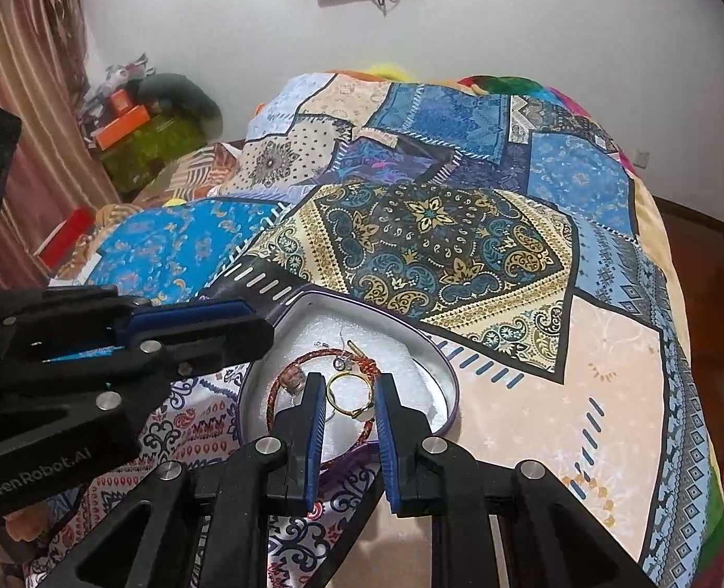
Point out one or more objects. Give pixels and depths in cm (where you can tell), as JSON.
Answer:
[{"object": "red braided bracelet", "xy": [279, 385]}, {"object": "gold ring", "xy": [349, 395]}, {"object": "purple heart-shaped tin", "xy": [451, 377], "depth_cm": 13.8}, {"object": "patchwork bedspread", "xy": [437, 236], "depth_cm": 22.3}]

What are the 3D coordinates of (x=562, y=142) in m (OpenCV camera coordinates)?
(0.356, -0.268, 0.443)

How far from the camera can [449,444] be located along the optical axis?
7.8cm

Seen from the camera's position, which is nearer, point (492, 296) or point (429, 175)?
point (492, 296)

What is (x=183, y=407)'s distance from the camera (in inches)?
7.02

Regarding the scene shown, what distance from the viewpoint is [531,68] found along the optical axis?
917 millimetres

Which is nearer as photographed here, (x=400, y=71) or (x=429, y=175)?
(x=429, y=175)

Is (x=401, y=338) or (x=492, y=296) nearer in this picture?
(x=401, y=338)

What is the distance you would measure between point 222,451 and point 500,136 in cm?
61.4

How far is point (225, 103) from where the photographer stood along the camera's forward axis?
1354 millimetres

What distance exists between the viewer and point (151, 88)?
1.047m

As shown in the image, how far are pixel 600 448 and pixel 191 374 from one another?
20.5 cm

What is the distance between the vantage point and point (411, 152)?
478 mm

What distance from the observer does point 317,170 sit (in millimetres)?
505

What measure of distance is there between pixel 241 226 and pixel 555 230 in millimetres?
273

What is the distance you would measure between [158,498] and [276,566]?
0.085 meters

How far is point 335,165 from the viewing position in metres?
0.503

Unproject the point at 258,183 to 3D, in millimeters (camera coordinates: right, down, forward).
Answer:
(-174, -190, 509)
